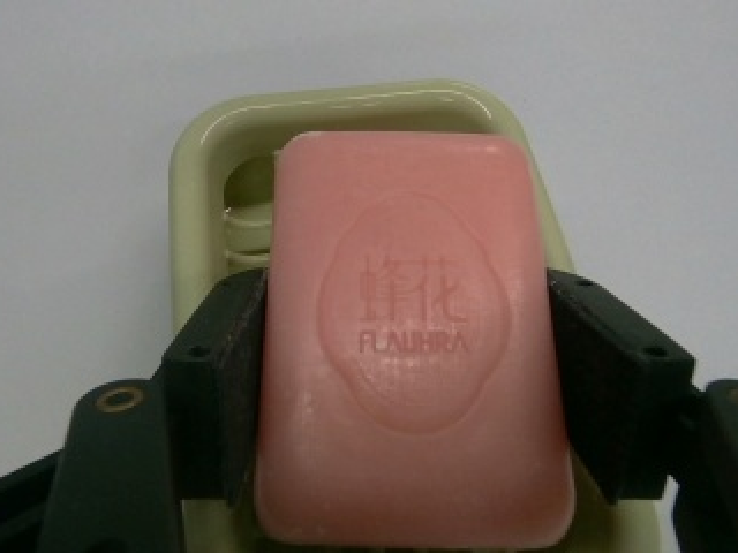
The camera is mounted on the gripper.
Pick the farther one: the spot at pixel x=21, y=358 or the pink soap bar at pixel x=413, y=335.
When the spot at pixel x=21, y=358 and the pink soap bar at pixel x=413, y=335 are compared by camera distance, the farther is the spot at pixel x=21, y=358.
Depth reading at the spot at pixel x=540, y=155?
Relative to the camera, the spot at pixel x=540, y=155 sits at a depth of 6.3 in.
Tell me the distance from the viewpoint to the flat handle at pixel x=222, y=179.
The camera can't see the flat handle from here.
